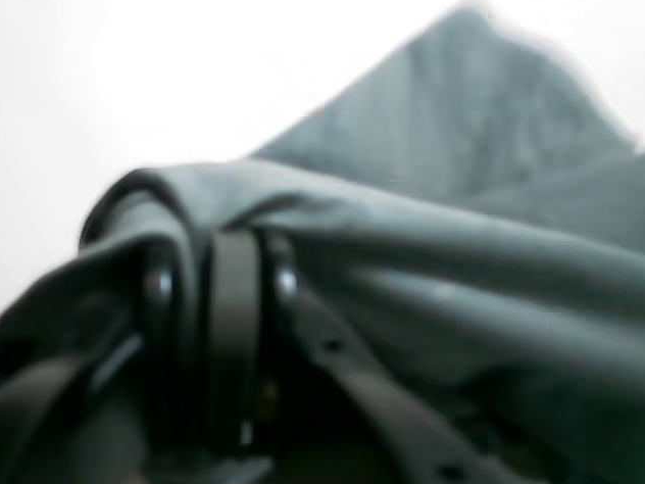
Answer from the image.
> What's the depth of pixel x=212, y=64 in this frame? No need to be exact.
27 centimeters
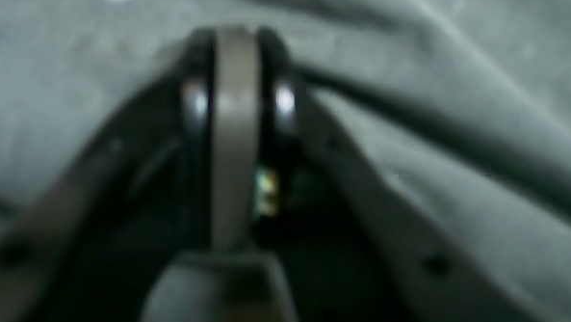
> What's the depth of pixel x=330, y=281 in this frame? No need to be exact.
8 centimeters
